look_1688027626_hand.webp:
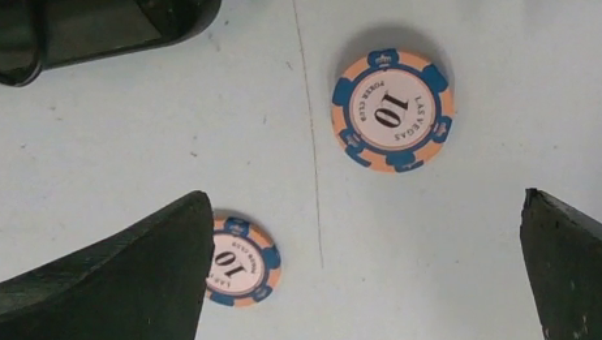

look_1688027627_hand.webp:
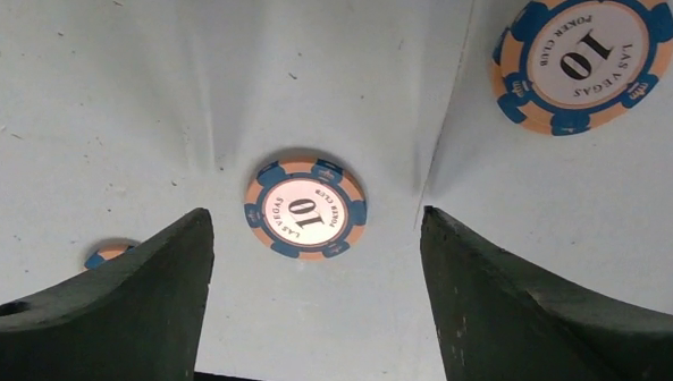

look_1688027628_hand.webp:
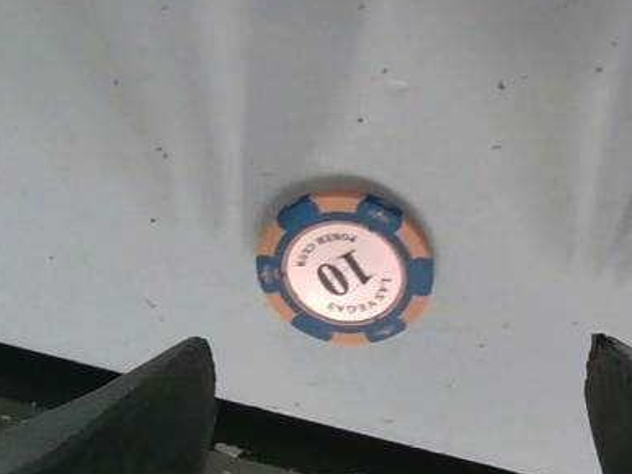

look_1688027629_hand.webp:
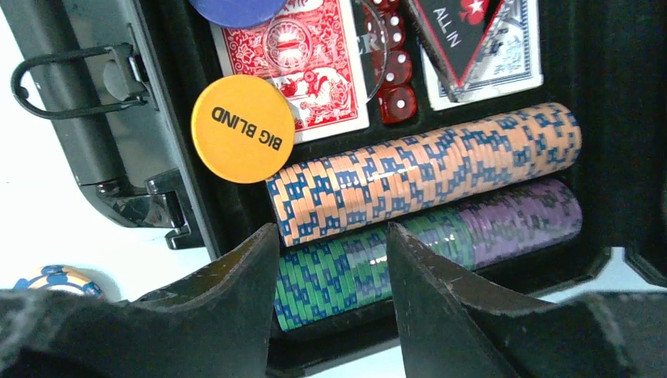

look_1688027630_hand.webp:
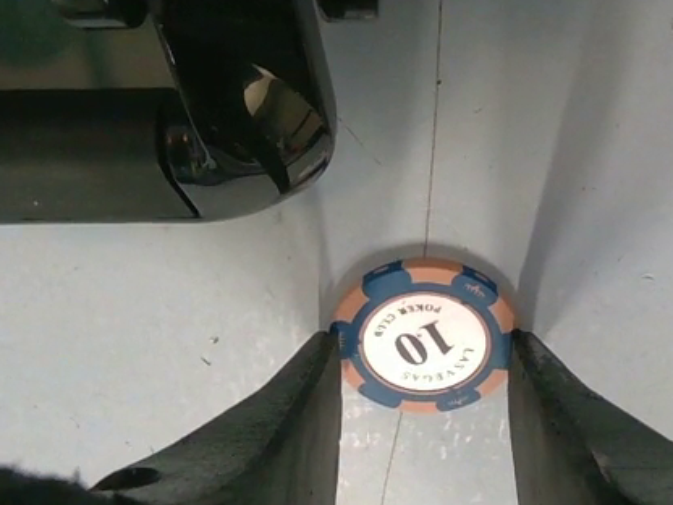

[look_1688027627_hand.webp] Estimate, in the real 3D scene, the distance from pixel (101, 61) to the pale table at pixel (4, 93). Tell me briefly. Straight line: 3.7cm.
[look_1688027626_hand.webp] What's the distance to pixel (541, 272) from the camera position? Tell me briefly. Close to 12.9cm.
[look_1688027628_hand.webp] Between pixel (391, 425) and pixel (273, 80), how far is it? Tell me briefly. 9.5cm or so.
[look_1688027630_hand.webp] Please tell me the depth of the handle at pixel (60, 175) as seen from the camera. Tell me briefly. The camera is 11.2cm from the handle at pixel (60, 175).
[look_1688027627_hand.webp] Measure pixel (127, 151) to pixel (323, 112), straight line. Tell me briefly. Looks like 6.6cm.
